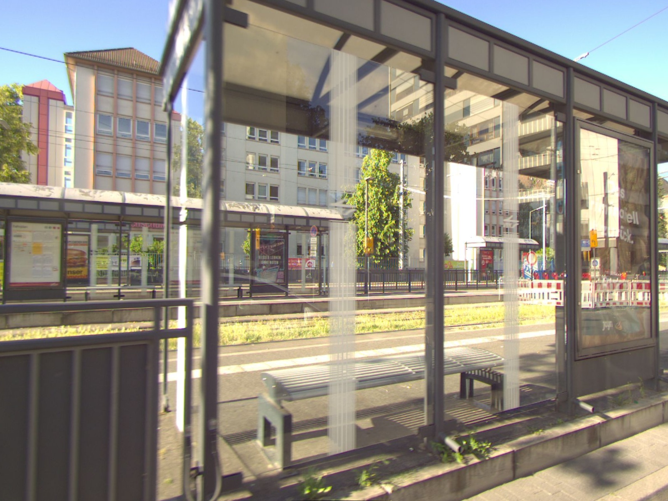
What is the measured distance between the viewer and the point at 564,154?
3.20 m

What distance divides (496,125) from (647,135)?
225cm

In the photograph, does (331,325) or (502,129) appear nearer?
(502,129)

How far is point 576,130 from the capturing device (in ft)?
11.0

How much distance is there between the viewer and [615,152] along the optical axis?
11.8ft

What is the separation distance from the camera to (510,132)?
9.48 ft

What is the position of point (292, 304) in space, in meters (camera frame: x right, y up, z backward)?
(-1.22, -1.56, -12.27)

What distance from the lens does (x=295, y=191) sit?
49.4m

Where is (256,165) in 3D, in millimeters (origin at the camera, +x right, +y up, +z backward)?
(-8882, 9280, -47305)

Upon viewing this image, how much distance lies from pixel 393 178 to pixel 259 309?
37123 millimetres

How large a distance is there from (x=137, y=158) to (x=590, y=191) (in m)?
38.6

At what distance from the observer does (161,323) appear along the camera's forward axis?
955 cm

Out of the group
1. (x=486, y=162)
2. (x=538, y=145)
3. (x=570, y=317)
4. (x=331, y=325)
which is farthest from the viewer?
(x=331, y=325)

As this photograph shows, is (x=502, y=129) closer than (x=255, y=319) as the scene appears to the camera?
Yes

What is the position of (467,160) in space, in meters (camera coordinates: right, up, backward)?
(1.72, 1.11, -5.28)

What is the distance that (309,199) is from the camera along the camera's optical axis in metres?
50.6

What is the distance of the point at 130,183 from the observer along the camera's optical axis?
3543cm

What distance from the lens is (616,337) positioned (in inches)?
141

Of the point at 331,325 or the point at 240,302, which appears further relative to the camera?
the point at 240,302

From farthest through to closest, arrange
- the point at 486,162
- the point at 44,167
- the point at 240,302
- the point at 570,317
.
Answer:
the point at 44,167 → the point at 240,302 → the point at 486,162 → the point at 570,317

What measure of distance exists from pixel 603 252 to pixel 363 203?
41146 millimetres

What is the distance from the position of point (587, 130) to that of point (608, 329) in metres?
1.65

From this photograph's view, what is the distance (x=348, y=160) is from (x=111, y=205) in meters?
10.7
